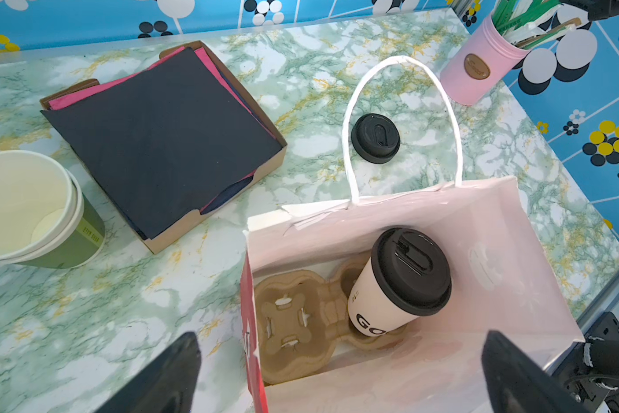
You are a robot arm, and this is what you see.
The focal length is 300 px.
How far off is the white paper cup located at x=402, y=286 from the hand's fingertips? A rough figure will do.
around 18 centimetres

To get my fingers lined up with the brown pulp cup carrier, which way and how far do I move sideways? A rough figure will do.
left: 4 centimetres

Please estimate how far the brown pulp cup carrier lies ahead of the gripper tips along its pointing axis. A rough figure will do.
around 18 centimetres

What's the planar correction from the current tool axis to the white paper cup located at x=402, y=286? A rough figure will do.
right: 6 centimetres, then down: 11 centimetres

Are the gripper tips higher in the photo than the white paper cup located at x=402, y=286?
no

